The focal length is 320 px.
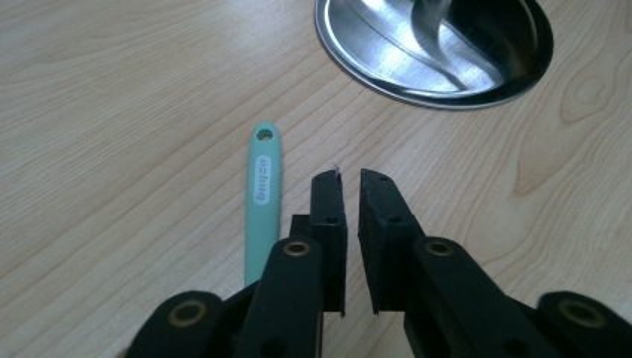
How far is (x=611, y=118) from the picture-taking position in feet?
0.563

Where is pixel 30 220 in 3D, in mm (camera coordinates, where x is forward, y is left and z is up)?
(137, 122, -17)

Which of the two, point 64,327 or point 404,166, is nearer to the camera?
point 64,327

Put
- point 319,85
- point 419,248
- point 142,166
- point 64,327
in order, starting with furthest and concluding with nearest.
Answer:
point 319,85 > point 142,166 > point 64,327 > point 419,248

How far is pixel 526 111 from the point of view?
17.3 centimetres

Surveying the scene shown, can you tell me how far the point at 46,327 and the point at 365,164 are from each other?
0.143m

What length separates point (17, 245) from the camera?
5.20 inches

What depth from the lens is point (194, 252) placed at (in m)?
0.133

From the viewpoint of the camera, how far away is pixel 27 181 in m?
0.145

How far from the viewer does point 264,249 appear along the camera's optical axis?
12.9cm

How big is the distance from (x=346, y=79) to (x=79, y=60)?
0.150 metres

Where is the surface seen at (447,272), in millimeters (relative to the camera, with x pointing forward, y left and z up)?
(63, -26, -18)

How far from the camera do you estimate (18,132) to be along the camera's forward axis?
0.516 ft

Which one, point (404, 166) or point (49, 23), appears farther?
point (49, 23)

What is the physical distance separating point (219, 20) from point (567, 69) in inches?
8.25

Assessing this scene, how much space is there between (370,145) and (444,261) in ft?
0.326

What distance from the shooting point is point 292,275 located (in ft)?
0.207

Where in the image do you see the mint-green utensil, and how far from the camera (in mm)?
[263, 200], 136 mm
